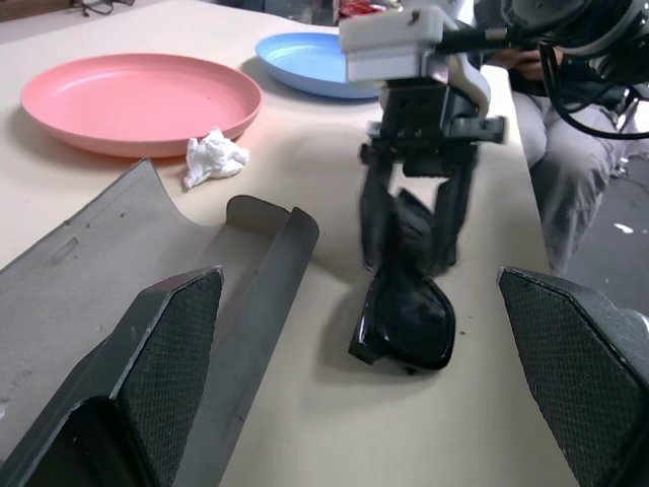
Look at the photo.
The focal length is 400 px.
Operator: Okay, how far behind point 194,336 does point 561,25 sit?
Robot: 167 millimetres
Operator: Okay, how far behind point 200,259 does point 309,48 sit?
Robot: 312 millimetres
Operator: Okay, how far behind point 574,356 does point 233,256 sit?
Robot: 163 millimetres
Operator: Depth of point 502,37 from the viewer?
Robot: 184 millimetres
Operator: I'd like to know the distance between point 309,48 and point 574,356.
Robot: 559 millimetres
